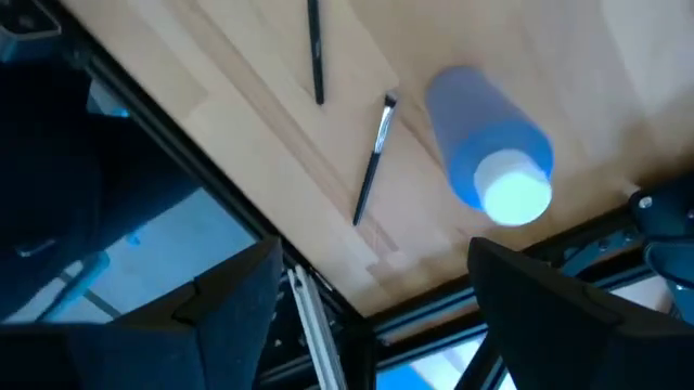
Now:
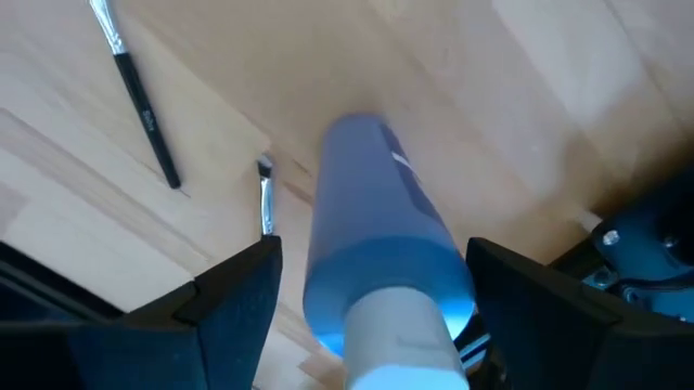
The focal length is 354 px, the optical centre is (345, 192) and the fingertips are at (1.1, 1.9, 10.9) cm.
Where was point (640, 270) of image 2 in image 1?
[663, 231]
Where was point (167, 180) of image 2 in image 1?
[315, 96]
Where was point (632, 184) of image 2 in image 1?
[675, 166]
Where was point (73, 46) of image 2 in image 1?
out of view
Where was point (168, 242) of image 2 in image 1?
[300, 147]
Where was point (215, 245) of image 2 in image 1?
[334, 155]
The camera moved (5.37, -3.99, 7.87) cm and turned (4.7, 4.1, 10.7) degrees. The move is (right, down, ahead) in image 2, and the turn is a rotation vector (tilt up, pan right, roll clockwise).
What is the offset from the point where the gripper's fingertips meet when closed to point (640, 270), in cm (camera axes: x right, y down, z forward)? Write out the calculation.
Same point in image 1: (663, 231)
Lens distortion: small
Without the rotation = (663, 231) rotated by (-4.7, -4.1, -10.7) degrees = (626, 203)
Shift in y = 203 - 270 = -67 px
Pixels from centre = 203 - 192 = 11 px
Depth = (focal length * move down - pixels from centre * move ahead) / shift = (354 * (-3.99) - 11 * 7.87) / (-67) = (-1412.46 - 86.57) / (-67) = -1499.03 / (-67) = 22.4 cm
Right of the camera ~ 18.9 cm
Down from the camera ~ 5.0 cm
From the fingertips = (right, down, depth) - fingertips = (18.9, 5.0, 22.4) - (1.1, 1.9, 10.9) = (17.8, 3.1, 11.5) cm
Is that point where the fingertips would close? no
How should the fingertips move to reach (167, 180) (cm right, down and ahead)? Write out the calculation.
Same point in image 1: (315, 96)
Lens distortion: small
Without the rotation = (315, 96) rotated by (-4.7, -4.1, -10.7) degrees = (276, 135)
Shift in x = 276 - 167 = 109 px
Pixels from centre = 276 - 345 = -69 px
Depth = (focal length * move right - pixels from centre * move ahead) / shift = (354 * 5.37 - (-69) * 7.87) / 109 = (1900.98 - (-543.03)) / 109 = 2444.01 / 109 = 22.4 cm
Right of the camera = (x - centre x) * depth / focal length = (167 - 345) * 22.4 / 354 = -11.3 cm
Down from the camera = (y - centre y) * depth / focal length = (180 - 192) * 22.4 / 354 = -0.8 cm
From the fingertips = (right, down, depth) - fingertips = (-11.3, -0.8, 22.4) - (1.1, 1.9, 10.9) = (-12.4, -2.7, 11.5) cm
Is that point where the fingertips would close? no
